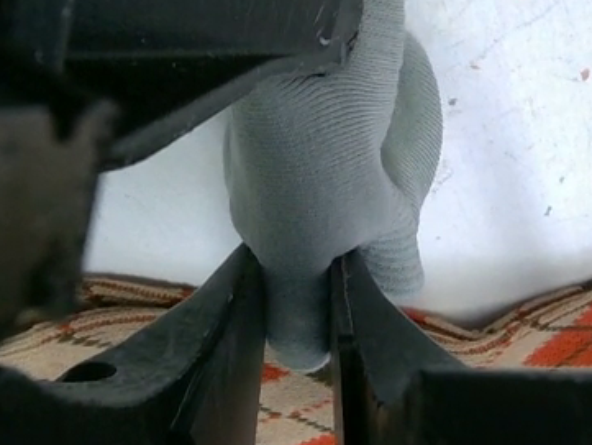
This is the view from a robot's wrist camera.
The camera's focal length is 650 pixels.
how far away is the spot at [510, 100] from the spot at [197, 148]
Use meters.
0.071
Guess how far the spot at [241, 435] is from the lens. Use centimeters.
11.7
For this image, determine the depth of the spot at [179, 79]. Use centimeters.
6.7
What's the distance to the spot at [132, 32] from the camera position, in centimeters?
6.2
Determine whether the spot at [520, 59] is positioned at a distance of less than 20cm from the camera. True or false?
True
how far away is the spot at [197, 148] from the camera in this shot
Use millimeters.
141
